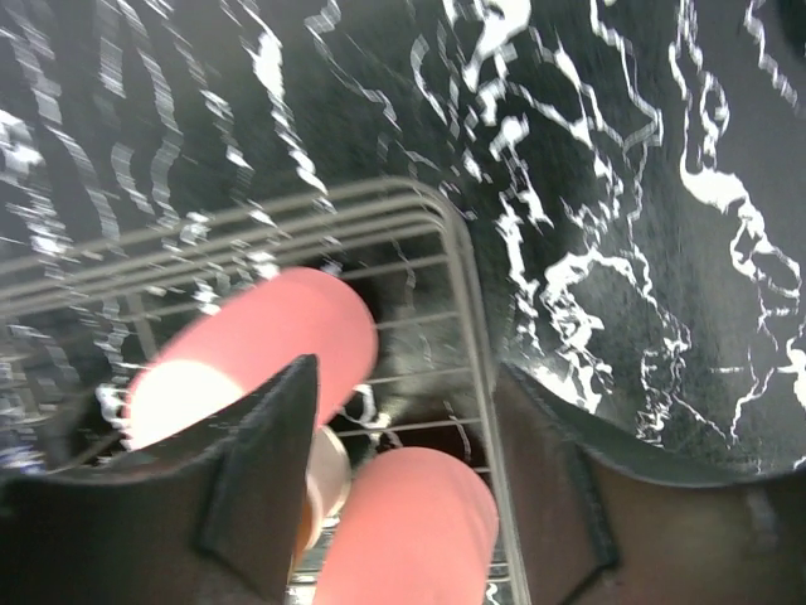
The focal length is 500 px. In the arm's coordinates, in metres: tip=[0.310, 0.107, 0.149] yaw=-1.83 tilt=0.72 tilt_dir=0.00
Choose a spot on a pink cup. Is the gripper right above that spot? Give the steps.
Pink cup: pixel (418, 528)
Where the gripper would land: (458, 301)
Gap right in the picture ≈ -0.006 m
Gap up in the picture ≈ -0.090 m
Picture right, in the arm's axes = (cos(yaw), sin(yaw)) = (cos(-1.83), sin(-1.83)) = (-0.256, -0.967)
Picture up, in the arm's axes = (-sin(yaw), cos(yaw)) = (0.967, -0.256)
Move = gap right × picture right + gap up × picture up = -0.006 × (-0.256, -0.967) + (-0.090) × (0.967, -0.256) = (-0.085, 0.029) m
Goal = tip + move = (0.310, 0.107) + (-0.085, 0.029) = (0.225, 0.136) m
Length of the move = √((-0.085)² + 0.029²) = 0.090 m
Lined up (within 0.02 m)? 0.090 ≥ 0.02, so no
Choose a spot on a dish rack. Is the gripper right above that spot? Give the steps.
Dish rack: pixel (93, 305)
Where the gripper would land: (458, 301)
Gap right in the picture ≈ -0.243 m
Gap up in the picture ≈ -0.009 m
Picture right, in the arm's axes = (cos(yaw), sin(yaw)) = (cos(-1.83), sin(-1.83)) = (-0.256, -0.967)
Picture up, in the arm's axes = (-sin(yaw), cos(yaw)) = (0.967, -0.256)
Move = gap right × picture right + gap up × picture up = -0.243 × (-0.256, -0.967) + (-0.009) × (0.967, -0.256) = (0.054, 0.237) m
Goal = tip + move = (0.310, 0.107) + (0.054, 0.237) = (0.364, 0.344) m
Length of the move = √(0.054² + 0.237²) = 0.243 m
Lined up (within 0.02 m)? 0.243 ≥ 0.02, so no
